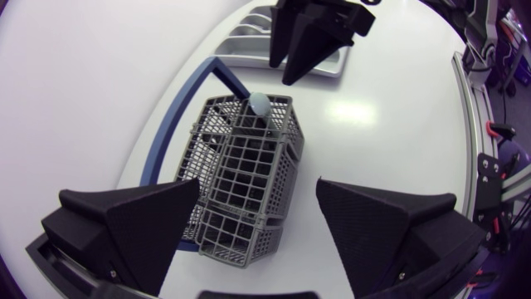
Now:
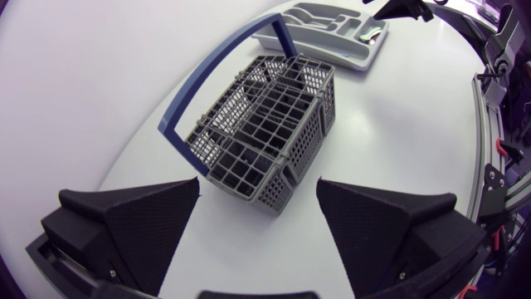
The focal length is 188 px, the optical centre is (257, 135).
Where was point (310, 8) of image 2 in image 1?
[267, 12]
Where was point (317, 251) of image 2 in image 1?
[319, 276]
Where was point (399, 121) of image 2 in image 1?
[382, 128]
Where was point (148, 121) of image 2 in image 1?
[126, 165]
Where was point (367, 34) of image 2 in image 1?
hidden
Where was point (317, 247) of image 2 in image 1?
[318, 273]
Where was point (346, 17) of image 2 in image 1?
hidden
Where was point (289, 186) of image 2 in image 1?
[277, 227]
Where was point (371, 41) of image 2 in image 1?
hidden
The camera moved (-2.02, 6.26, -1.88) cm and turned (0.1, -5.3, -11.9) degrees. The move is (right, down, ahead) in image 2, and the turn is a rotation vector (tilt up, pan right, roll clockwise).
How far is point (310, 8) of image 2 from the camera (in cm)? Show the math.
Match in image 1: (267, 12)
Lens distortion: too large to triangulate
Depth: about 56.7 cm
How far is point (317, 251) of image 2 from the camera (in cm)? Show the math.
Match in image 1: (319, 276)
Lens distortion: too large to triangulate
Depth: about 22.7 cm
